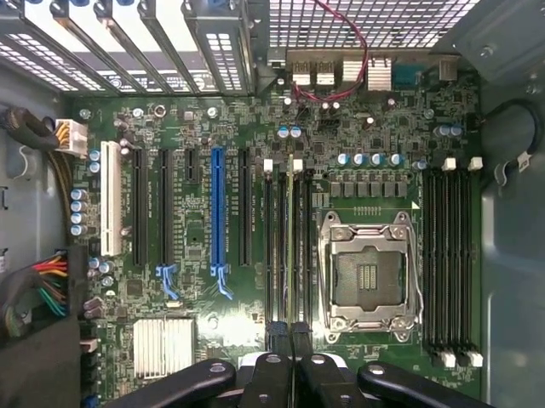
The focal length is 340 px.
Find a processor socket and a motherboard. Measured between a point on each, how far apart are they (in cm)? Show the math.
Processor socket: pixel (370, 291), depth ≈ 26.0 cm
Motherboard: pixel (241, 214), depth ≈ 26.1 cm
Difference across the image ≈ 11.6 cm
Depth difference = 26.1 - 26.0 = 0.1 cm
Straight-line distance = sqrt(difference across the image^2 + depth difference^2) = sqrt(11.6^2 + 0.1^2) = 11.6 cm
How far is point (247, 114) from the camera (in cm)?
26.3
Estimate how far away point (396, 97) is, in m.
0.264
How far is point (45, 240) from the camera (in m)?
0.240
